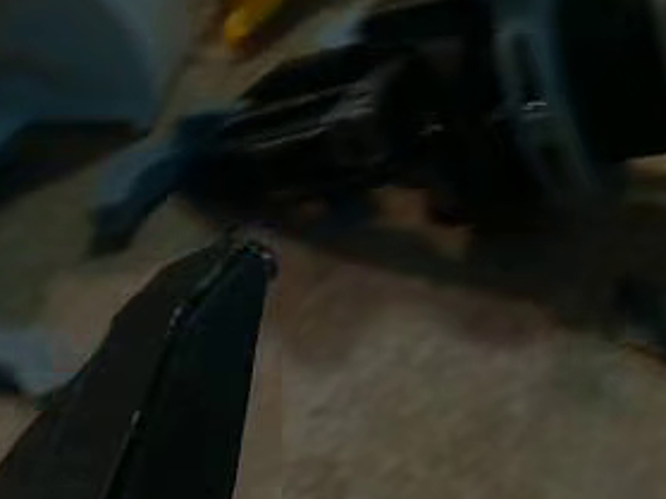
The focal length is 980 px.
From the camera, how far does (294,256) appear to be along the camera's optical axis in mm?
233

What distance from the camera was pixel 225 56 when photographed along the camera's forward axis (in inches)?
12.30

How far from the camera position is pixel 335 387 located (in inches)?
8.22

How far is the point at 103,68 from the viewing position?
0.908 feet

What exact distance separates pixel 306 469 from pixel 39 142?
5.57 inches

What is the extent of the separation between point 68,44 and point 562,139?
0.136 meters

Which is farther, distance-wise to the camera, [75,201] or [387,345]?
[75,201]

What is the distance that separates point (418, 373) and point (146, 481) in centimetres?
13.6

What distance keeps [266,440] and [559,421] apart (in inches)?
2.31

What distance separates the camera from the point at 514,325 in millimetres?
213

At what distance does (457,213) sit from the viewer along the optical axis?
240mm

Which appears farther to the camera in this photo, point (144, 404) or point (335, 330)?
point (335, 330)

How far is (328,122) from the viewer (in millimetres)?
234

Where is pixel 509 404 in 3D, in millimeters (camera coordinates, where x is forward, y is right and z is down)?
(201, 37, 32)

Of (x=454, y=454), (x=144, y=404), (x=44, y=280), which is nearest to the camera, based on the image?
(x=144, y=404)

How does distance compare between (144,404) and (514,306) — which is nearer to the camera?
(144,404)

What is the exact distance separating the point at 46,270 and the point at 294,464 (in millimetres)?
91

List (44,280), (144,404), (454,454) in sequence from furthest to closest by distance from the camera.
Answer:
1. (44,280)
2. (454,454)
3. (144,404)

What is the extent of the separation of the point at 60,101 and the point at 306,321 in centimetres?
11.0

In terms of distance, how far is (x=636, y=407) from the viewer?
0.648ft

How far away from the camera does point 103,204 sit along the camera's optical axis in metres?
0.256

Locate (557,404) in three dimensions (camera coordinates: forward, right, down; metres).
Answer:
(0.200, 0.046, 0.032)

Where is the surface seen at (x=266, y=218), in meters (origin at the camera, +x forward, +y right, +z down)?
(0.244, -0.015, -0.008)
